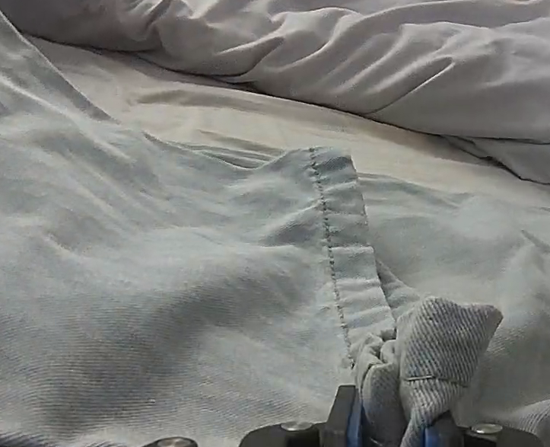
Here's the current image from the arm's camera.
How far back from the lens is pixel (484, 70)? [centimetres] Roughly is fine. Around 57 cm.
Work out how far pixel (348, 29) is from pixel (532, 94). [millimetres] 216 mm
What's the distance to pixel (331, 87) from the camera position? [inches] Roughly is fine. It's roughly 23 in from the lens.
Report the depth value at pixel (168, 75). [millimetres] Looks like 566 mm.
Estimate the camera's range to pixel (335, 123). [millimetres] 552 mm from the camera.
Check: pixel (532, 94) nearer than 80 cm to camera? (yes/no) yes
